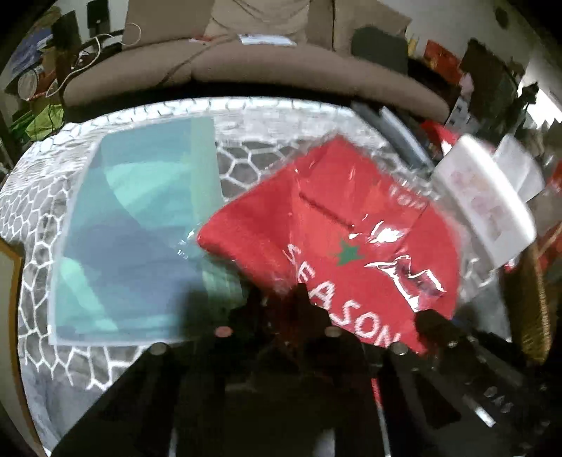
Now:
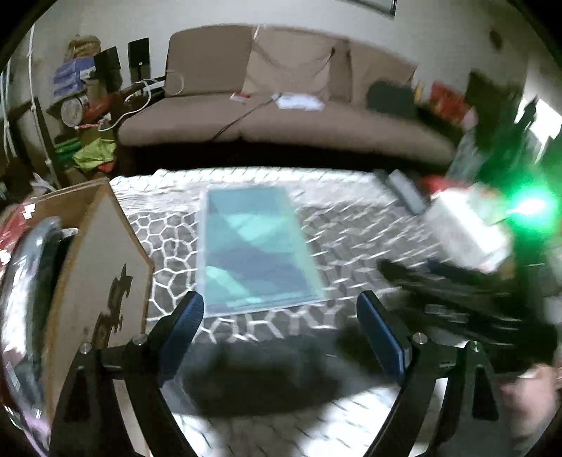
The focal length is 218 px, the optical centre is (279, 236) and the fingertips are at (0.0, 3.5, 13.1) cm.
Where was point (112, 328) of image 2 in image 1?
out of view
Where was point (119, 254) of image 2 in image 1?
out of view
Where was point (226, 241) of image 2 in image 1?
[96, 210]
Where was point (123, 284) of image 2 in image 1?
out of view
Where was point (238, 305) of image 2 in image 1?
[88, 331]
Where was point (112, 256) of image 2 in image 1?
out of view
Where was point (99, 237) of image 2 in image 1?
out of view
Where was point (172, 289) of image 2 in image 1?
[34, 294]
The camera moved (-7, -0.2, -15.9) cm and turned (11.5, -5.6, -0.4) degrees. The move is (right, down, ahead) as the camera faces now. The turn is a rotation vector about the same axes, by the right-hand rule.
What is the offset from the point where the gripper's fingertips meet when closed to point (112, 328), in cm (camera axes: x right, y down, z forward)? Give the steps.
Match in image 1: out of view, so can't triangulate
Depth: about 14.0 cm
Right of the camera: about -15.1 cm
Down from the camera: about 8.4 cm
From the fingertips = (right, down, depth) - fingertips = (-15.1, 8.4, 14.0) - (0.0, 3.5, 13.1) = (-15.1, 4.9, 0.9) cm
Between the fingers? no
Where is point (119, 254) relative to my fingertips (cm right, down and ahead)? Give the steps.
Match in image 1: out of view, so can't triangulate
Depth: about 17.7 cm
Right of the camera: about -16.4 cm
Down from the camera: about 1.9 cm
From the fingertips = (right, down, depth) - fingertips = (-16.4, 1.9, 17.7) - (0.0, 3.5, 13.1) = (-16.4, -1.6, 4.6) cm
Between the fingers? no
